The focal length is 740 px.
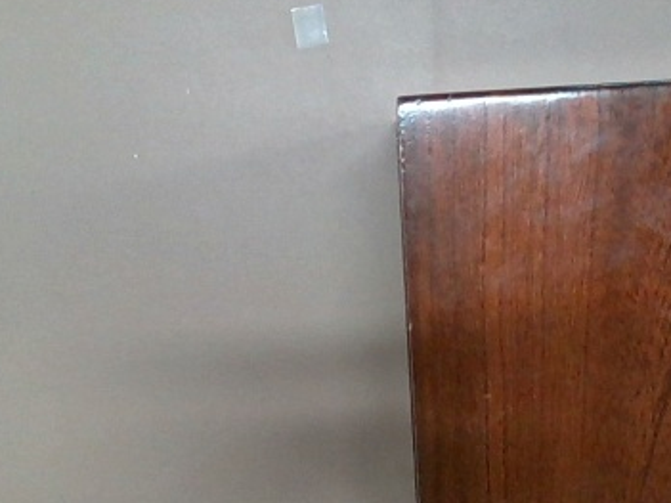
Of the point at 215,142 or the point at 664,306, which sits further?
the point at 215,142

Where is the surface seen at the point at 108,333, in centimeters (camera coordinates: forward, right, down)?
(59.7, -18.1, 6.6)

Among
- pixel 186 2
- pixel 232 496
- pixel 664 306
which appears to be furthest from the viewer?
pixel 232 496

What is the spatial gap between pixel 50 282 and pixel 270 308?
177 millimetres

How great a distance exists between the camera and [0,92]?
580 mm

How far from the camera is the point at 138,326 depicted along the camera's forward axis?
0.59 m

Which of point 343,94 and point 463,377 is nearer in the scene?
point 463,377

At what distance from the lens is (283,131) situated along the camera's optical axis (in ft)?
1.87

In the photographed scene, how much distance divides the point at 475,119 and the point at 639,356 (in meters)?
0.14

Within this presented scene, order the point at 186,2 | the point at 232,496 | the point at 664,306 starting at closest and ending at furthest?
the point at 664,306 < the point at 186,2 < the point at 232,496

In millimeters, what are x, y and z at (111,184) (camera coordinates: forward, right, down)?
(583, -173, -52)

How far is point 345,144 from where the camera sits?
0.57m

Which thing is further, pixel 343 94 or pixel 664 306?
pixel 343 94

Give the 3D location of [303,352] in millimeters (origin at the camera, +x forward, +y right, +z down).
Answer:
(588, -25, 81)

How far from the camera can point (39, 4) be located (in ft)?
1.87

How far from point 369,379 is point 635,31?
0.33 metres

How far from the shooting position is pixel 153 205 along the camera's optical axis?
0.58 metres

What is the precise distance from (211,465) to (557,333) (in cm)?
34.7

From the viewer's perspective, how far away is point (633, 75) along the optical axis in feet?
1.80

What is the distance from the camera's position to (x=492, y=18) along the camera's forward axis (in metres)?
0.55

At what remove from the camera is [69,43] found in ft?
1.88

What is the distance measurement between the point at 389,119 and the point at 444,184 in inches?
8.54

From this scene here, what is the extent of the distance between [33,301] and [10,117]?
0.474ft
